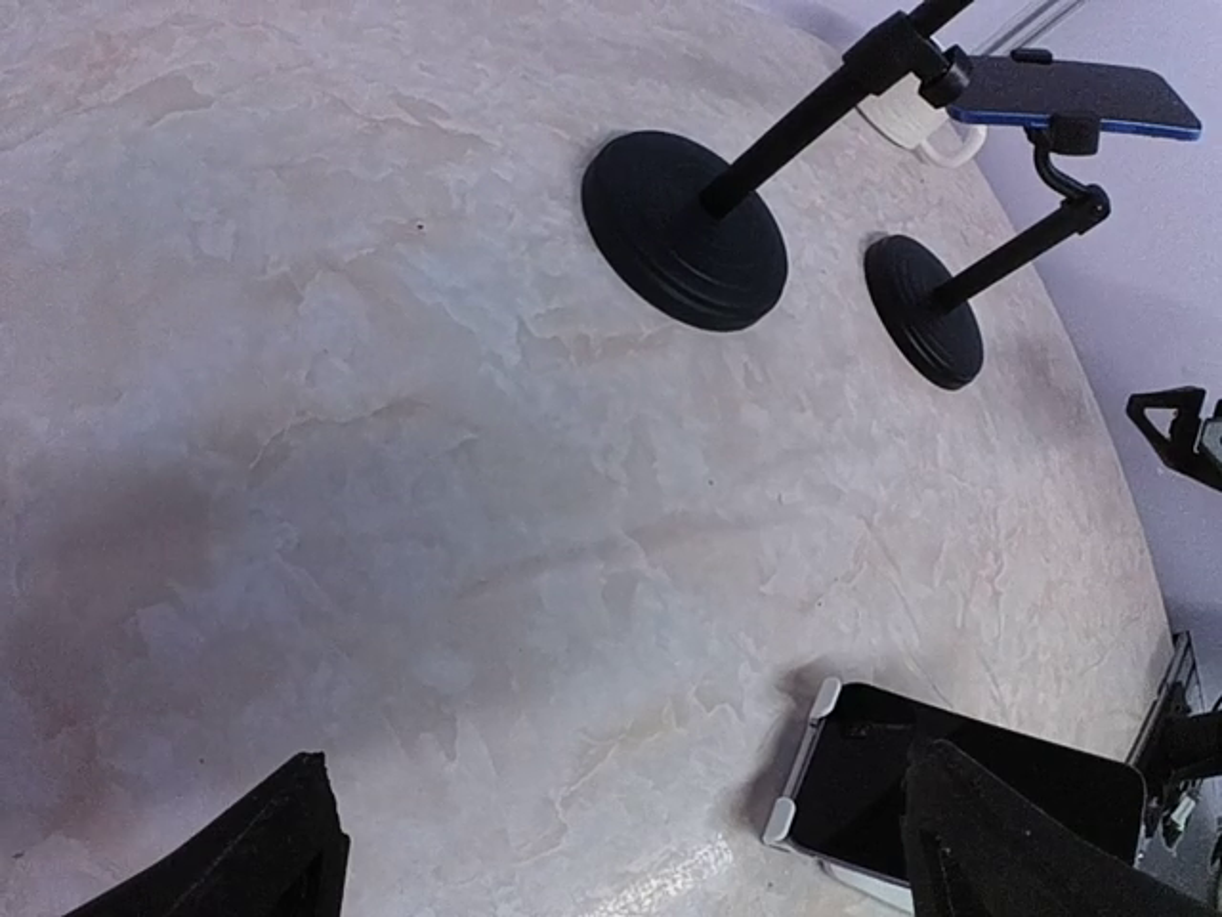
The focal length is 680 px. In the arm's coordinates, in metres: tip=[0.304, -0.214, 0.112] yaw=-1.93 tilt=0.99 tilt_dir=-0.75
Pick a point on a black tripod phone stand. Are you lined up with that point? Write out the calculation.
Black tripod phone stand: at (680, 224)
Where the gripper would land, going straight down: (439, 768)
Error right in the image: about 0.083 m
Error up in the image: about 0.221 m
Image right, in the arm's axes = (cos(yaw), sin(yaw)) = (cos(-1.93), sin(-1.93)) = (-0.352, -0.936)
Image up, in the arm's axes = (-sin(yaw), cos(yaw)) = (0.936, -0.352)
Move = error right * image right + error up * image up = 0.083 * (-0.352, -0.936) + 0.221 * (0.936, -0.352) = (0.178, -0.155) m
Goal = tip + move = (0.304, -0.214) + (0.178, -0.155) = (0.482, -0.369) m
Length of the move = sqrt(0.178^2 + (-0.155)^2) = 0.236 m
Lined up (within 0.02 m)? 0.236 >= 0.02, so no
